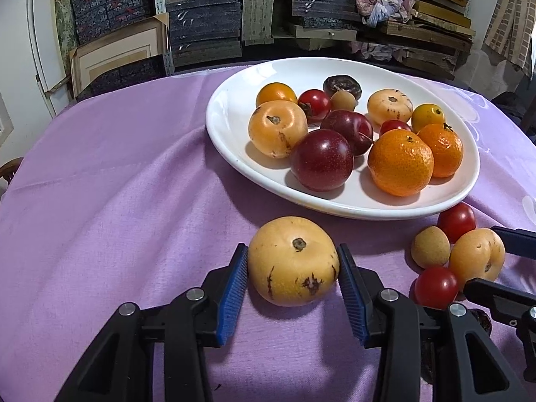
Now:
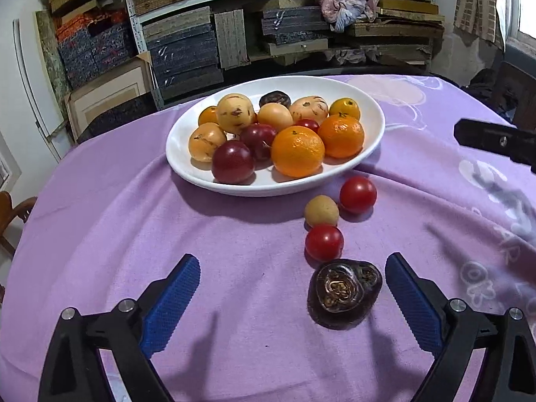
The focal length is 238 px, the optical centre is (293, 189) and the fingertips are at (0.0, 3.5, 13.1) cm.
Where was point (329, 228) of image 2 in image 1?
[446, 272]
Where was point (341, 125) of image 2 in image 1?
[447, 139]
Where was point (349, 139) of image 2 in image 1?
[451, 157]
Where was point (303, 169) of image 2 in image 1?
[412, 188]
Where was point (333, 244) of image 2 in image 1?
[450, 292]
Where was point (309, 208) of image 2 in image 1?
[424, 242]
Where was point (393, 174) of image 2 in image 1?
[484, 205]
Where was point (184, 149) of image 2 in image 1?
[230, 130]
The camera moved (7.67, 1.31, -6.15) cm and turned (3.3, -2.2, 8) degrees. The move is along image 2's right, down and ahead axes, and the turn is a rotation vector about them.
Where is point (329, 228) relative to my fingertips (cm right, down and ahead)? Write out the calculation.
Match in image 1: (446, 272)
Lens distortion: too large to triangulate
Estimated depth ≈ 16.3 cm
Right of the camera = (x − centre x) × depth ÷ focal length = (329 − 293) × 16.3 ÷ 238 = 2.5 cm
Down from the camera = (y − centre y) × depth ÷ focal length = (228 − 189) × 16.3 ÷ 238 = 2.7 cm
From the fingertips = (right, down, depth) − fingertips = (2.5, 2.7, 16.3) − (0.0, 3.5, 13.1) = (2.5, -0.8, 3.2) cm
If I closed now, would that point be between the fingertips? no
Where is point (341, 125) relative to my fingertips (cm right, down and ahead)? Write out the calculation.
Match in image 1: (447, 139)
Lens distortion: too large to triangulate
Estimated depth ≈ 21.7 cm
Right of the camera ≈ 4.5 cm
Down from the camera ≈ -6.1 cm
From the fingertips = (right, down, depth) − fingertips = (4.5, -6.1, 21.7) − (0.0, 3.5, 13.1) = (4.5, -9.6, 8.6) cm
If I closed now, would that point be between the fingertips? no
